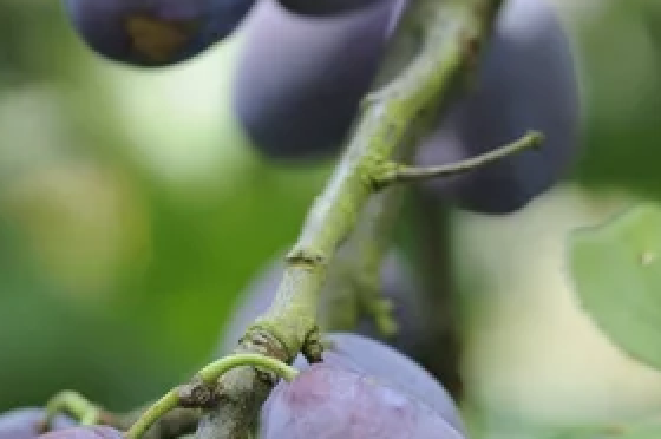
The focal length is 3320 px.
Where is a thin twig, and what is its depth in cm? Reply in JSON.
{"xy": [437, 289], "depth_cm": 58.9}
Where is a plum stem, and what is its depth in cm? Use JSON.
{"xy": [204, 388], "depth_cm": 38.6}
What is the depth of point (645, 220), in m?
0.509
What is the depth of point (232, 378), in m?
0.390
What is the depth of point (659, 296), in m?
0.503
